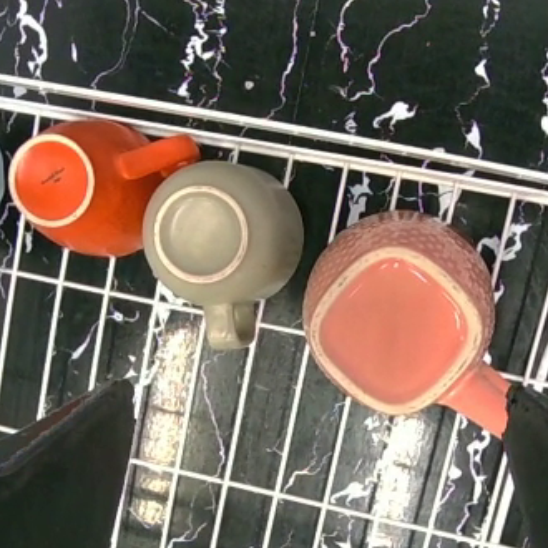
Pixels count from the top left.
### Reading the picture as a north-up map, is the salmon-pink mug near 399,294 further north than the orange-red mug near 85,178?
No

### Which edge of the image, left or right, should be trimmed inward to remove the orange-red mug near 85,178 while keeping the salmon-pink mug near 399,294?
Left

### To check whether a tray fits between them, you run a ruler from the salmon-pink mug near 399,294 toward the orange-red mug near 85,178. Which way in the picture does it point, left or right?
Left

